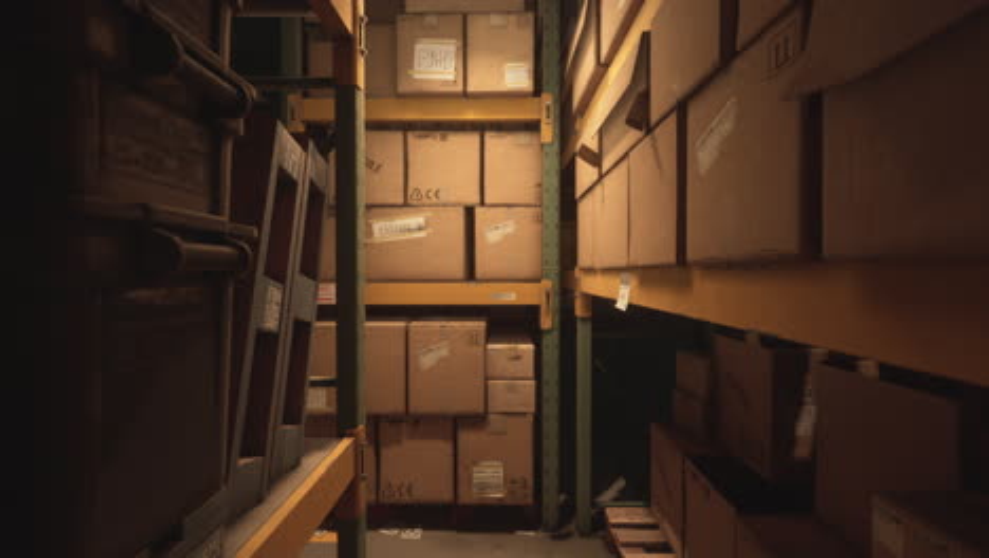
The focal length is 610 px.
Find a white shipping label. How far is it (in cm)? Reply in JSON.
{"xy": [717, 136], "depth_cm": 149.0}
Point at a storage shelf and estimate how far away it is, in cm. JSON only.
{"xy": [423, 110], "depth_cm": 381.2}
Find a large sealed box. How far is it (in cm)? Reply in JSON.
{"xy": [656, 199], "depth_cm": 193.5}
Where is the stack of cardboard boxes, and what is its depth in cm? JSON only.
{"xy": [438, 411], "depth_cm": 378.4}
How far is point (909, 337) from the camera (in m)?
0.962
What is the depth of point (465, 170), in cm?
387.5
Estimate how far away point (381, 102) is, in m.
3.801
